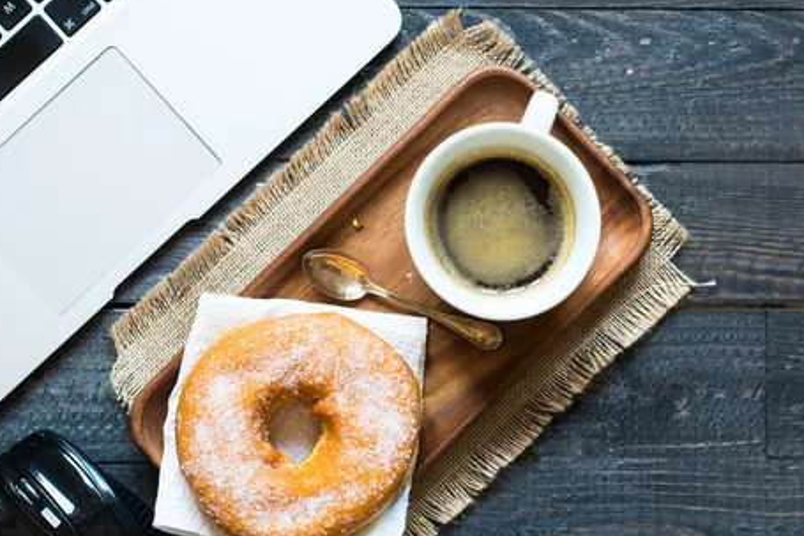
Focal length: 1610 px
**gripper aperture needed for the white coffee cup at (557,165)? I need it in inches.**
3.5 inches, roughly.

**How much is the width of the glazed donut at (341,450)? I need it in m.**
About 0.113 meters across.

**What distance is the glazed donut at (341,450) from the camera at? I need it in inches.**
Maybe 28.6 inches.

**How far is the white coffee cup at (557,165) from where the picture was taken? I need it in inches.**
Looks like 28.6 inches.

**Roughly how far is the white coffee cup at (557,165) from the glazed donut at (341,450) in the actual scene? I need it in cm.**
Looks like 16.1 centimeters.

